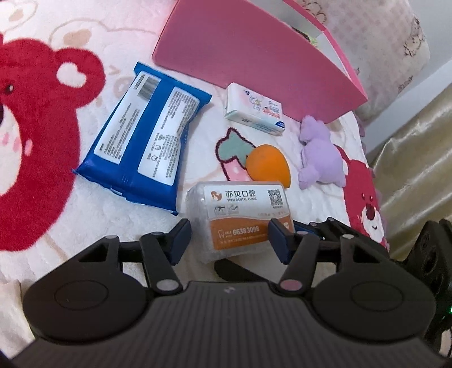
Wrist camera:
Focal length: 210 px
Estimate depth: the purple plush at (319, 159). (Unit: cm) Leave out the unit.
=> 26.3
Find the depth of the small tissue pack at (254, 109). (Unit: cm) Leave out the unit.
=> 23.3
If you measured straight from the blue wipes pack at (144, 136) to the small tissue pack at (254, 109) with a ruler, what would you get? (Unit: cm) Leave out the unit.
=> 13.2
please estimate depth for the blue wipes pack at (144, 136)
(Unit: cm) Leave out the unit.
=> 15.4
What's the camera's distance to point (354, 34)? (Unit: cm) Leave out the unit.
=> 32.7
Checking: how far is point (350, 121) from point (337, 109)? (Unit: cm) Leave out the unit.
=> 19.5
